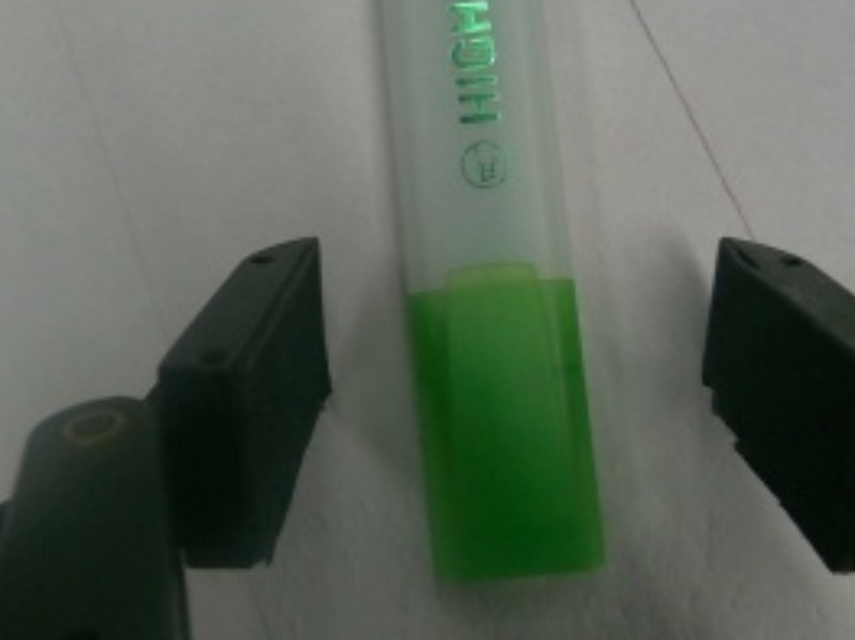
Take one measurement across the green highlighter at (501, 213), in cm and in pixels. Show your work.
Physical size ≈ 2.4 cm
Opposite edges: (403, 224), (561, 207)
Size in the image = √((561 - 403)² + (224 - 207)²) = 159 px
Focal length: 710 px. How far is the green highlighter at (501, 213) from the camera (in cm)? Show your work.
Depth = focal length × physical size / size in the image = 710 × 2.4 / 159 = 10.7 cm
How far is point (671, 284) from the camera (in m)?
0.11
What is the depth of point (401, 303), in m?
0.11
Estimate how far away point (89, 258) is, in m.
0.12
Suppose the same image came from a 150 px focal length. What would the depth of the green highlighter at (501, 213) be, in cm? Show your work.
Depth = focal length × physical size / size in the image = 150 × 2.4 / 159 = 2.3 cm
